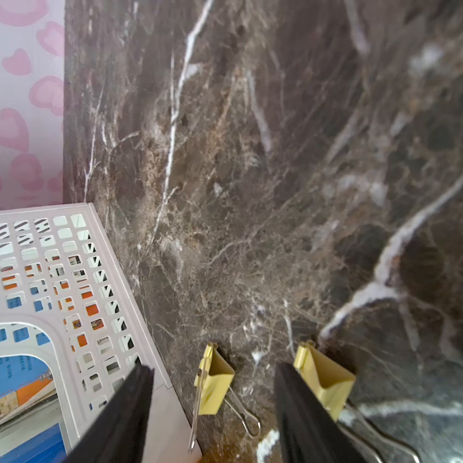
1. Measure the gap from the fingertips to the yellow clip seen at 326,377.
6.0 centimetres
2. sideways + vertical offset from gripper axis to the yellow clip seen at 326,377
right by 5.3 centimetres, down by 2.1 centimetres
